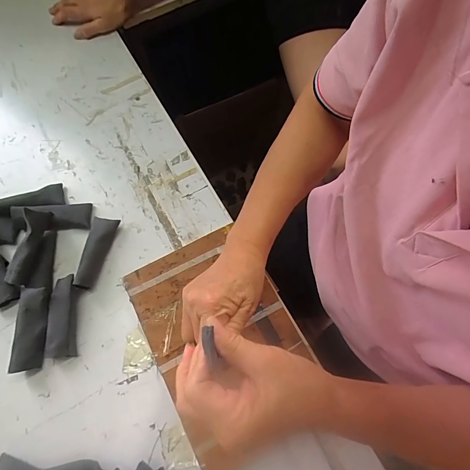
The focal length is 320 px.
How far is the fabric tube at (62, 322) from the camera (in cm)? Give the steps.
Endpoints: (60, 278), (60, 358)
Real span ≈ 10.7 cm
Apparent span = 358 − 278 = 80 px
Distance from the camera = focal length × real span ÷ apparent span = 320 × 10.7 ÷ 80 = 42.8 cm
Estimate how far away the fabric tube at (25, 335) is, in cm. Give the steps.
Endpoints: (38, 287), (24, 371)
Real span ≈ 11.0 cm
Apparent span = √((38 − 24)² + (371 − 287)²) = 85 px
Distance from the camera = focal length × real span ÷ apparent span = 320 × 11.0 ÷ 85 = 41.4 cm
